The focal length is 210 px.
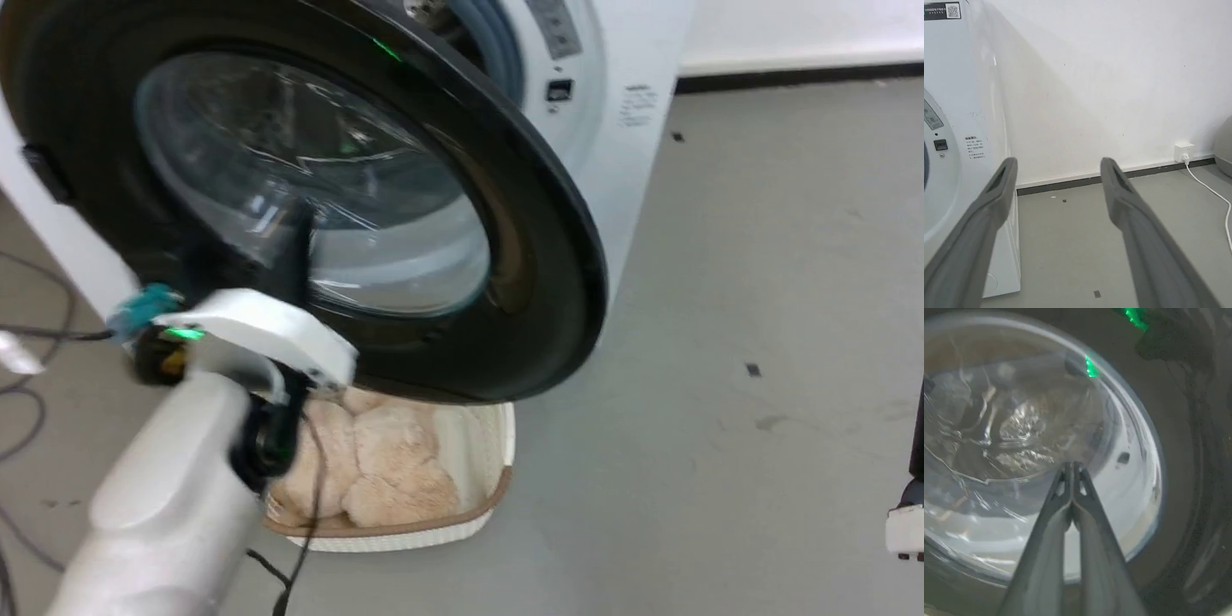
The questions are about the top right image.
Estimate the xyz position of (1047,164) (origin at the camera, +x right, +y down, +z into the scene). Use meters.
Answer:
(-0.142, 0.049, 0.972)

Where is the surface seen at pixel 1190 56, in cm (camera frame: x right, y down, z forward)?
(48.3, -42.5, 94.3)

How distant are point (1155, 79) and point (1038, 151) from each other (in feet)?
1.974

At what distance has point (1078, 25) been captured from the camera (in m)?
0.776

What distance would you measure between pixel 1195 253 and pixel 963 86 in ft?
2.670

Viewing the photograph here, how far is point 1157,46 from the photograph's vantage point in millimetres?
890

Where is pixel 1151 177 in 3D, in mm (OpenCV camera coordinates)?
(379, 126, 1140)

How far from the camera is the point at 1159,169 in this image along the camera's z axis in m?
1.152

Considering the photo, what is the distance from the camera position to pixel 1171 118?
3.423 feet

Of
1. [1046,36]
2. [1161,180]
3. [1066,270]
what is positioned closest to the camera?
[1066,270]

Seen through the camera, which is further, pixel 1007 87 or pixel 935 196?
pixel 1007 87

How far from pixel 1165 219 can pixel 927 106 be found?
866 millimetres

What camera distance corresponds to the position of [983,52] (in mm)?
393

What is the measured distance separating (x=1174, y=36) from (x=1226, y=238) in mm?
792

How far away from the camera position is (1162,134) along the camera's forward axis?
3.511 ft

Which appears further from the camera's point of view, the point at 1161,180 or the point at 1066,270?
the point at 1161,180

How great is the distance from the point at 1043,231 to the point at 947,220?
440 millimetres

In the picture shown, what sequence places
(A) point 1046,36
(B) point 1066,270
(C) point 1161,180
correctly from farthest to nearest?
(C) point 1161,180 → (A) point 1046,36 → (B) point 1066,270

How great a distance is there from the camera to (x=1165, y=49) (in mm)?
903

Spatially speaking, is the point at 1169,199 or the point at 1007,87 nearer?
the point at 1007,87

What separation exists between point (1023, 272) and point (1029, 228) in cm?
20.2

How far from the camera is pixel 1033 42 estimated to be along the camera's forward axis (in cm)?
75.7

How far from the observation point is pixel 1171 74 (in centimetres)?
95.6
